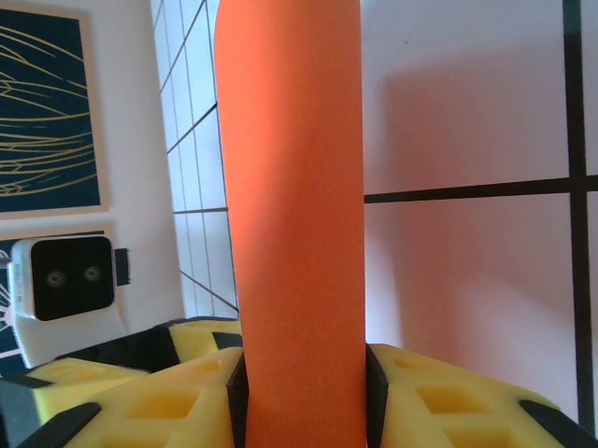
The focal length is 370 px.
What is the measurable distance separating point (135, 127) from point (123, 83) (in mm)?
76

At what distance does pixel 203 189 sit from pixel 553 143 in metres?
0.38

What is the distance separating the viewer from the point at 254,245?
0.232 ft

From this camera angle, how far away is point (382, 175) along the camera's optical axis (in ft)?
0.52

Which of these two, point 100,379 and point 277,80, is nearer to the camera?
point 277,80

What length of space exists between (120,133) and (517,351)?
0.66 meters

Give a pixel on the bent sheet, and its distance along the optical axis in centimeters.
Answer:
[294,187], 6.7 centimeters

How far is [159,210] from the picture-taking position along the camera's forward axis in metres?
0.65

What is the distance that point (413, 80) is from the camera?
0.14 metres

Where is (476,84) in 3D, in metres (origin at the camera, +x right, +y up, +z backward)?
(0.056, 0.045, -0.115)

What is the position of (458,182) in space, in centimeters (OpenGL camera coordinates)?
(5.5, 1.6, -12.6)

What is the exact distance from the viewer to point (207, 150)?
1.300 feet

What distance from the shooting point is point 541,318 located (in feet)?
0.35

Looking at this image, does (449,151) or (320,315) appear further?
(449,151)

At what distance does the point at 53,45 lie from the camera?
58.6 cm

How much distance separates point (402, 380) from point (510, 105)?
86 millimetres

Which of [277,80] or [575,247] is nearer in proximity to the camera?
[277,80]

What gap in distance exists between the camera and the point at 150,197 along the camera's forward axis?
643 millimetres
